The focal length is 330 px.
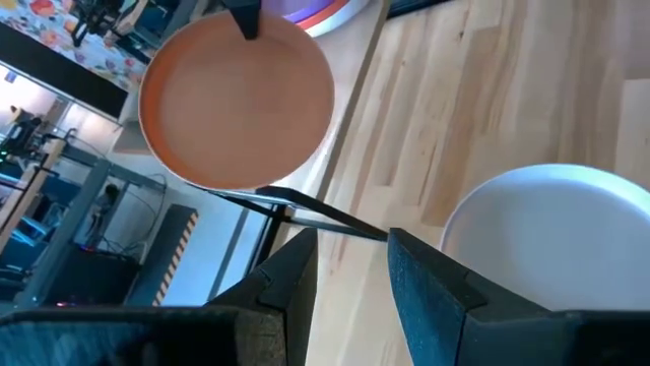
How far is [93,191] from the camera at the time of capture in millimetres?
2709

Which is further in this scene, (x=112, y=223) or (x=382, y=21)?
(x=112, y=223)

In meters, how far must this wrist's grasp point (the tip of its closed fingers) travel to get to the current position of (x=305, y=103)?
0.237

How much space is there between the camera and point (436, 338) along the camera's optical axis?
7.1 centimetres

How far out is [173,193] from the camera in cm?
283.3

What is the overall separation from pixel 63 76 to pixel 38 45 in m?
0.424

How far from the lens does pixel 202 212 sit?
7.912 ft

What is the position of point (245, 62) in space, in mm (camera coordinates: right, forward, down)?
(-85, 340, -127)

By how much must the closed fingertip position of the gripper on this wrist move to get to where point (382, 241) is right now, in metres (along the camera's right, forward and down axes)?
(0.059, 0.305, 0.051)

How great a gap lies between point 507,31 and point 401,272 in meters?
0.461

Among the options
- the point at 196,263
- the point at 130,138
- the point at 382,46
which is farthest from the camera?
the point at 130,138

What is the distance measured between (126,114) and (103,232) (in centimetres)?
268.5

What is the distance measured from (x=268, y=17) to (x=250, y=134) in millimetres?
118

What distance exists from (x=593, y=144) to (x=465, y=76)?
17.8cm

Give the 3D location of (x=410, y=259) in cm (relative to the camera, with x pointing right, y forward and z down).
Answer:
(2.1, 8.3, 1.9)

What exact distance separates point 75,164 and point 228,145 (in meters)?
3.348

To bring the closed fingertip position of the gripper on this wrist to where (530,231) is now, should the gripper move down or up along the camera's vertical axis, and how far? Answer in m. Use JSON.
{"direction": "down", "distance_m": 0.025}

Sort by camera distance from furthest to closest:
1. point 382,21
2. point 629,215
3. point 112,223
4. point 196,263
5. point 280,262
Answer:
1. point 112,223
2. point 196,263
3. point 382,21
4. point 629,215
5. point 280,262

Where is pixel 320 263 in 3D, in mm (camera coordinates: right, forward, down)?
(-9, 459, 109)

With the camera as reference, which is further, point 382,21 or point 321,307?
point 321,307

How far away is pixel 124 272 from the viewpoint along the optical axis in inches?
102.04

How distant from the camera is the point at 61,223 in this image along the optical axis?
2548 mm

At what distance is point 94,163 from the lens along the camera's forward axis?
273.4 centimetres

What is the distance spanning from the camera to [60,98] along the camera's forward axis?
4.374 m

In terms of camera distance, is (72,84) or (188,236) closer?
(188,236)

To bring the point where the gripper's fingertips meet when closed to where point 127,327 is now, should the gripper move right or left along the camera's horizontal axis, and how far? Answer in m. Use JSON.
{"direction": "left", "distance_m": 0.031}

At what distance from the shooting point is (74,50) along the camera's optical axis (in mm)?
4405
